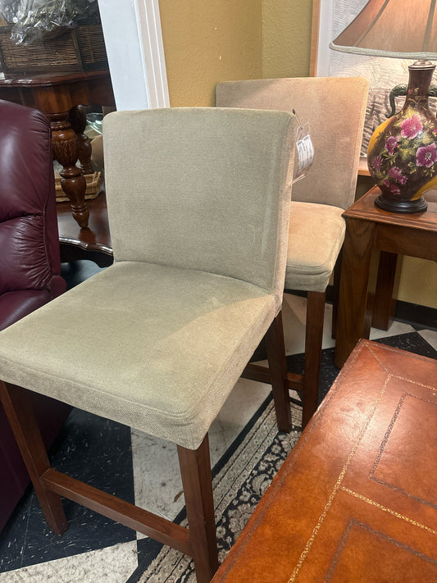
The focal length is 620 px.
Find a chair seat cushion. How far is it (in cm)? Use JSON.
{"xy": [313, 245], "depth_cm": 166.0}
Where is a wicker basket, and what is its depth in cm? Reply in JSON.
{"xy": [89, 187], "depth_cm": 245.1}
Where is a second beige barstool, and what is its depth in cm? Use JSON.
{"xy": [314, 190], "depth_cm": 189.8}
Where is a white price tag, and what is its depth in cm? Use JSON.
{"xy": [304, 154], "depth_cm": 168.9}
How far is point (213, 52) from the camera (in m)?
1.917
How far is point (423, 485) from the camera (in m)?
1.179
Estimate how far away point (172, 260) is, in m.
1.559
